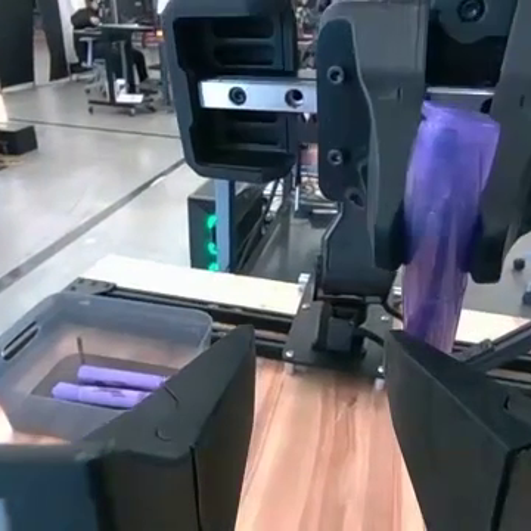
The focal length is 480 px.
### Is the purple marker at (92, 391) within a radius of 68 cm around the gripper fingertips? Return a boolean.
True

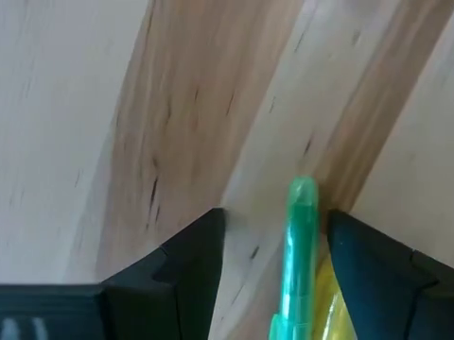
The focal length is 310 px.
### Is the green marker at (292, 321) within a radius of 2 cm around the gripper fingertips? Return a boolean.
False

